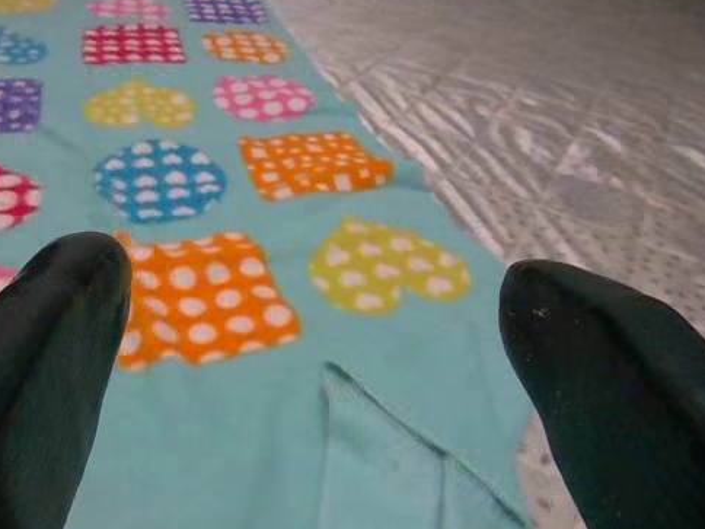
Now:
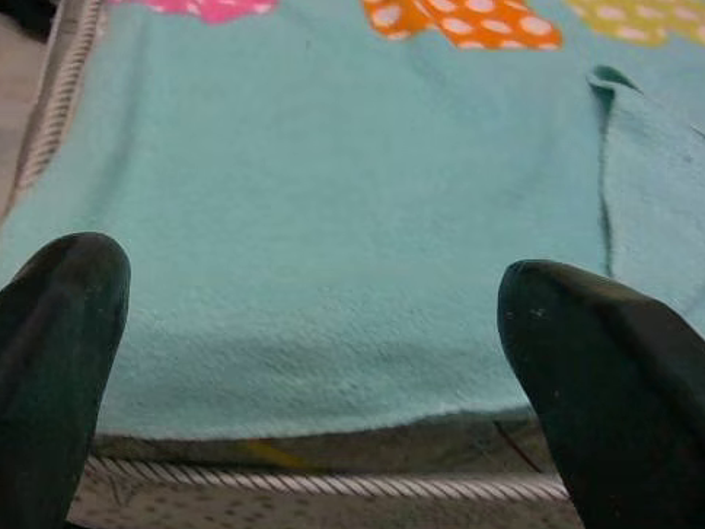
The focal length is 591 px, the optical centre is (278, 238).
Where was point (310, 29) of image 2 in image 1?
hidden
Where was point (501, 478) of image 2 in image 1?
out of view
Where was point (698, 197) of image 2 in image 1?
[403, 511]
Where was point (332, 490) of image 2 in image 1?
out of view
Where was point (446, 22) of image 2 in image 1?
[192, 331]
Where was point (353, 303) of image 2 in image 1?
out of view
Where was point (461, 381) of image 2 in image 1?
out of view
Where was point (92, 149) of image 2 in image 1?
out of view
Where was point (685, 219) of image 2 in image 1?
out of view
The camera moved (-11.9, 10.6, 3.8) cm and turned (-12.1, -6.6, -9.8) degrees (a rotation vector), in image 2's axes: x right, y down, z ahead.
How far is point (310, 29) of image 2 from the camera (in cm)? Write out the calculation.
Same point in image 1: hidden, so can't triangulate
Depth by eye ≈ 33.6 cm
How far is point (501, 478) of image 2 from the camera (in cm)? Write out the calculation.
Same point in image 1: out of view, so can't triangulate
Depth by eye ≈ 25.1 cm
